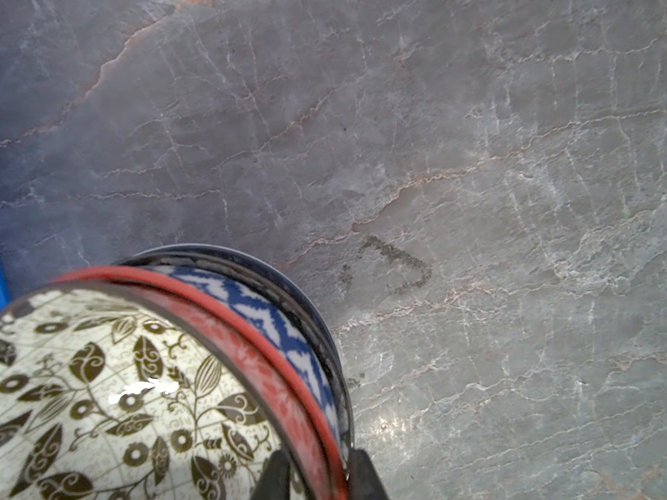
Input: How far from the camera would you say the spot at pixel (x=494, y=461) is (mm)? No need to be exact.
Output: 215
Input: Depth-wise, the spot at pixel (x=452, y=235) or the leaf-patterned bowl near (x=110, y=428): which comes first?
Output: leaf-patterned bowl near (x=110, y=428)
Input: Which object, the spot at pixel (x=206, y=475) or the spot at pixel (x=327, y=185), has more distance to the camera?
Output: spot at pixel (x=327, y=185)
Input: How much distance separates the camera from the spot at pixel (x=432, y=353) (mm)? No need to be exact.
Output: 205
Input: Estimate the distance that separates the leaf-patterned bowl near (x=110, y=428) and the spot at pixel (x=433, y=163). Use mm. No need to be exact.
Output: 183
